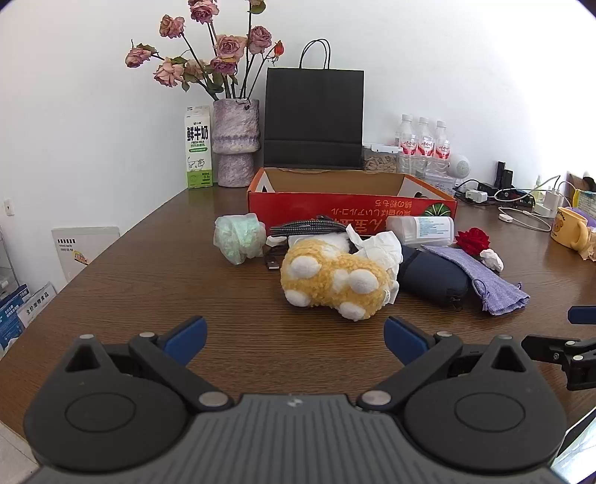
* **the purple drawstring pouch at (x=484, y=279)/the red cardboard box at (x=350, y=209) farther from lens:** the red cardboard box
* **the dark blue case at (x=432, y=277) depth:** 0.267 m
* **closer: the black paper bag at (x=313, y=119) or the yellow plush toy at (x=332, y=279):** the yellow plush toy
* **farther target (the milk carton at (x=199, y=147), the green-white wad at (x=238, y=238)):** the milk carton
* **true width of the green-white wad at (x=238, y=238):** 0.064 m
